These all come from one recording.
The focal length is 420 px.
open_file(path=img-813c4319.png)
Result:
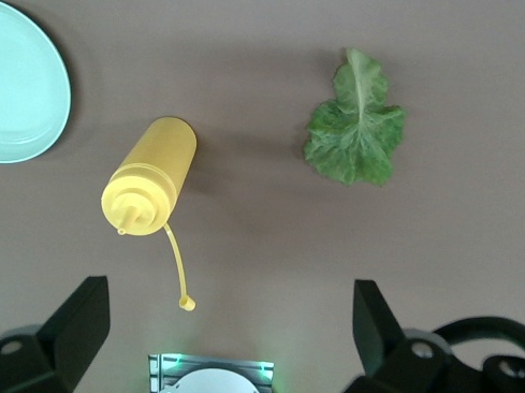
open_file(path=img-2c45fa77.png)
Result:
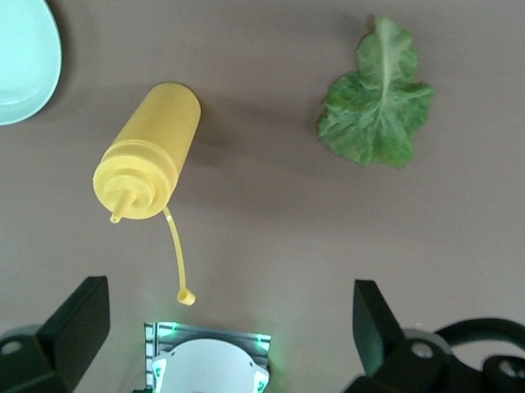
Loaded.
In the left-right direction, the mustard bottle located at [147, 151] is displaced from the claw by 7.8cm to the left.
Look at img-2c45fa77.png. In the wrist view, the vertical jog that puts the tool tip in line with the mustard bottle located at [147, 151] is 2.9cm up.
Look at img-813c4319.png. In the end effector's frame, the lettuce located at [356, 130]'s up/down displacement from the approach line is 3.0cm up.
